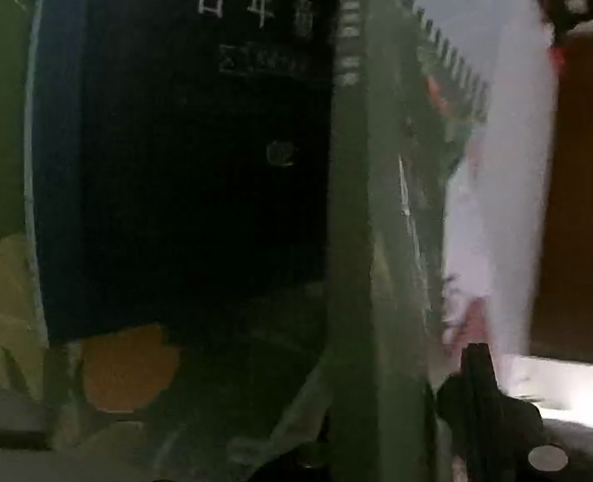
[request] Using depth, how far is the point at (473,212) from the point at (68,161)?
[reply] around 9.3 in
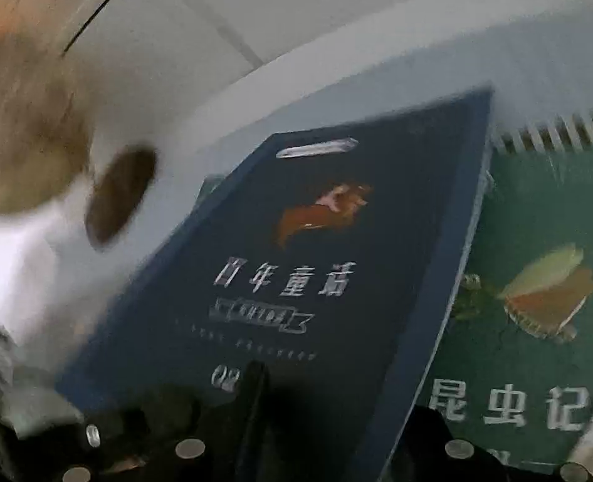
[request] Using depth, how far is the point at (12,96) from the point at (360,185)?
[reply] around 11.6 in
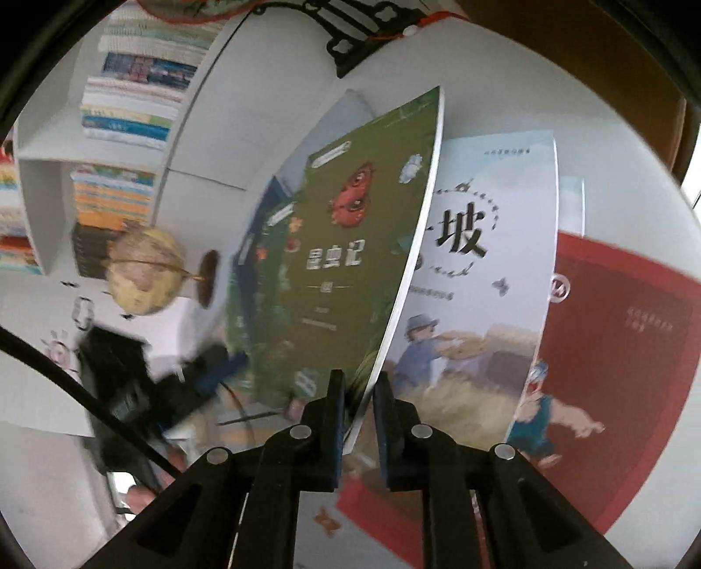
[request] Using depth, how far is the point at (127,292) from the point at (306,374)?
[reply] around 17.8 in
